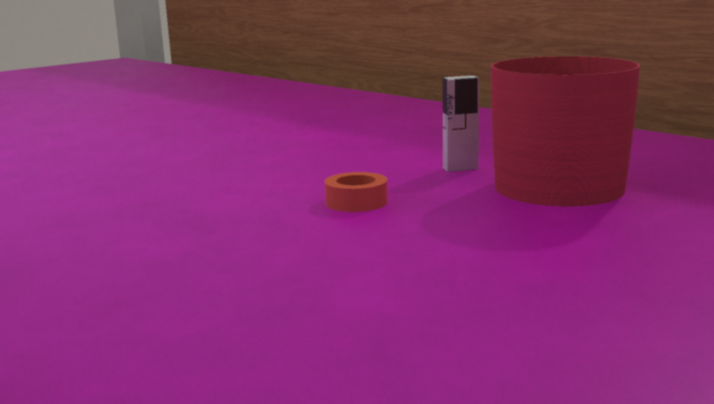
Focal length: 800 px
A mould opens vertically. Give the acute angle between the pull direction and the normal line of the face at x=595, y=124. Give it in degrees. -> 88
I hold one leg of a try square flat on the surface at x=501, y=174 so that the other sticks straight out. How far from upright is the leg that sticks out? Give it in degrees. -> 86
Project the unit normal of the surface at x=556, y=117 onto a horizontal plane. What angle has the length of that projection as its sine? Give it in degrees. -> 88
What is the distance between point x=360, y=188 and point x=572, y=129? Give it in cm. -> 16.6
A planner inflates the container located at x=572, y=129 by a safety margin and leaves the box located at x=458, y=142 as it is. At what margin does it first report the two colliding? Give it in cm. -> 3.2
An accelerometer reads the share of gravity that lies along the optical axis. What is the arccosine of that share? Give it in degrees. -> 73
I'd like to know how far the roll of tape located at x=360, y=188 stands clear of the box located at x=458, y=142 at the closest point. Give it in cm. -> 9.4
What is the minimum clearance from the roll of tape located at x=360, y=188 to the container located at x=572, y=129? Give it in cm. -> 9.2
